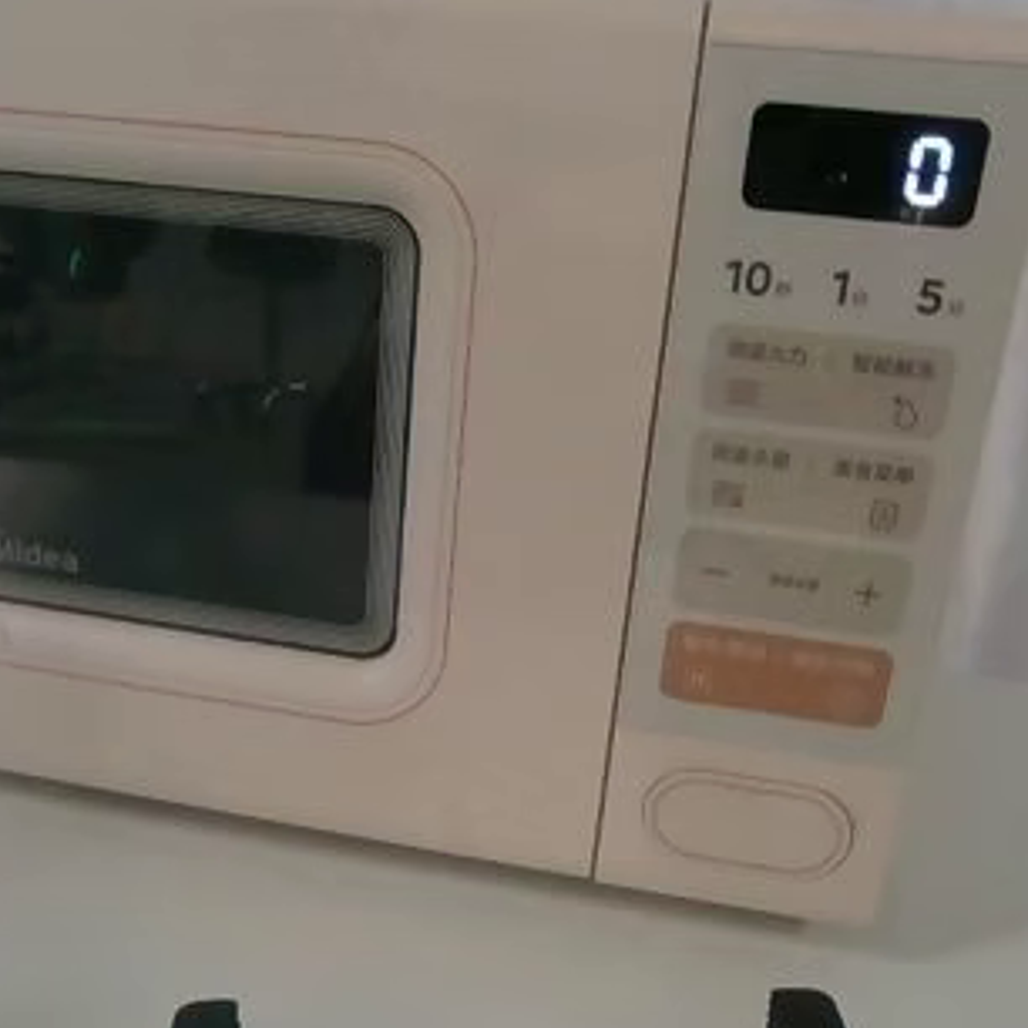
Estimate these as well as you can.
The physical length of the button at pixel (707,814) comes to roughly 2.2 inches.
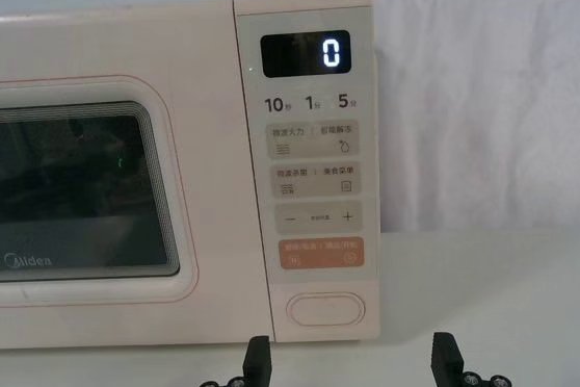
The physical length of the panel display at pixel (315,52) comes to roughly 2.1 inches.
